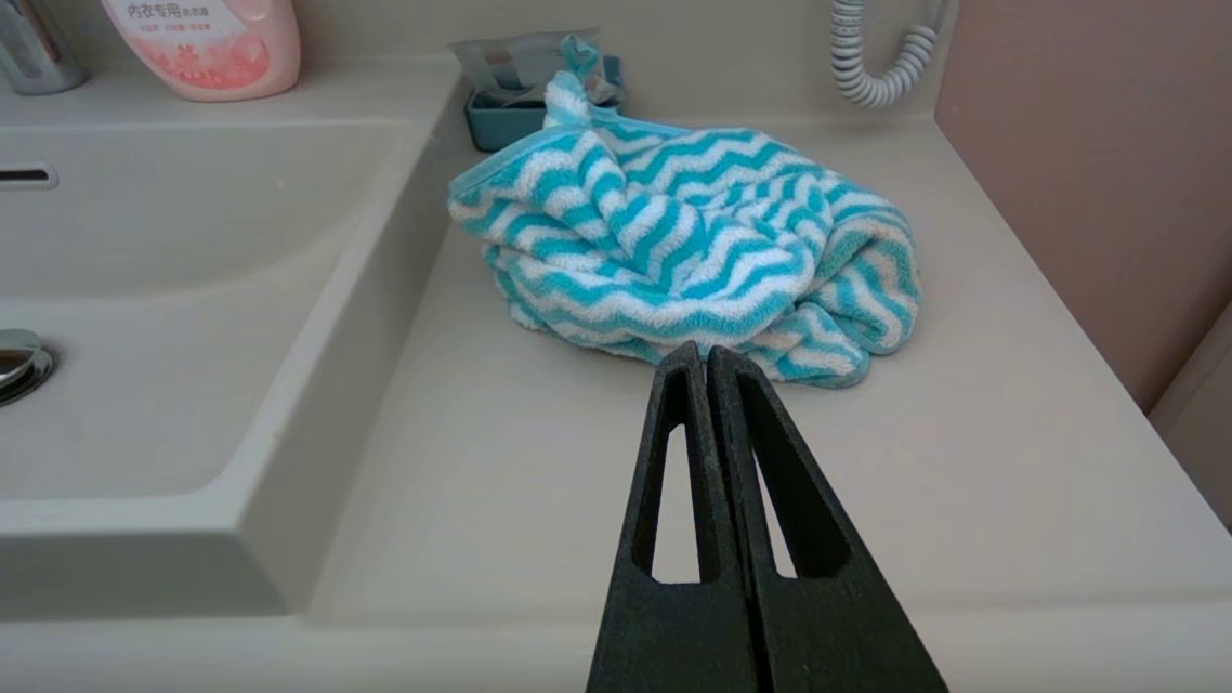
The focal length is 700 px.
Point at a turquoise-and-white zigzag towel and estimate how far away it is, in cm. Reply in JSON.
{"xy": [675, 234], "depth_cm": 30.8}
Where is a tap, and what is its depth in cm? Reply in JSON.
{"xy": [54, 66], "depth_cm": 47.0}
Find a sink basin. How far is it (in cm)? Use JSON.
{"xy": [198, 239], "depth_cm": 47.5}
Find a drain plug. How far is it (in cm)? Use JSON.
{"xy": [5, 355], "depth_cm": 44.3}
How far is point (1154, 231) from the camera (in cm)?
62.4
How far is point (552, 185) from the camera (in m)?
0.300
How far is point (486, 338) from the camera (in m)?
0.391
